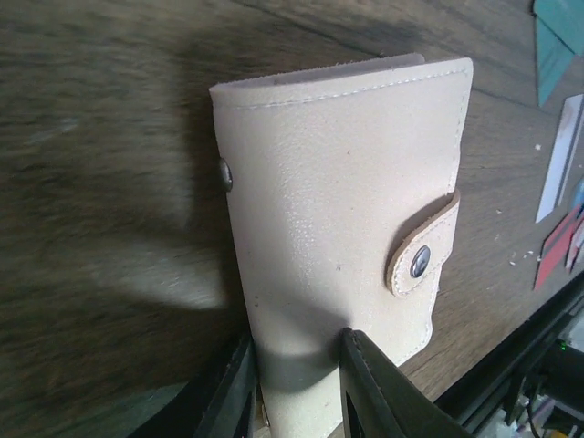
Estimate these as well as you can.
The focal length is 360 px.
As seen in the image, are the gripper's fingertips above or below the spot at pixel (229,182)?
below

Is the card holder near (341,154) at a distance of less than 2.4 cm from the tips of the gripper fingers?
nope

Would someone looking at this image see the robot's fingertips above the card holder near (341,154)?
nope

